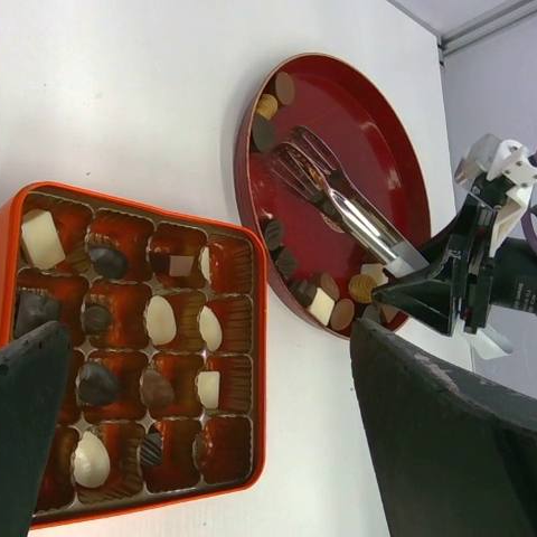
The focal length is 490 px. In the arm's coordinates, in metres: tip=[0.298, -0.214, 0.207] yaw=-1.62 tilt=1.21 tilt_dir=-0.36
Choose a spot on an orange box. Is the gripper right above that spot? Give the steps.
Orange box: at (212, 436)
Where the gripper would land: (16, 355)
Gap right in the picture ~ 0.126 m
Gap up in the picture ~ -0.055 m
Picture right, in the arm's axes = (cos(yaw), sin(yaw)) = (cos(-1.62), sin(-1.62)) = (-0.049, -0.999)
Picture up, in the arm's axes = (-sin(yaw), cos(yaw)) = (0.999, -0.049)
Move = gap right * picture right + gap up * picture up = 0.126 * (-0.049, -0.999) + (-0.055) * (0.999, -0.049) = (-0.061, -0.123) m
New position = tip + move = (0.298, -0.214) + (-0.061, -0.123) = (0.237, -0.337) m
Distance to move = sqrt((-0.061)**2 + (-0.123)**2) = 0.137 m
Lined up (within 0.02 m)? 0.137 >= 0.02, so no
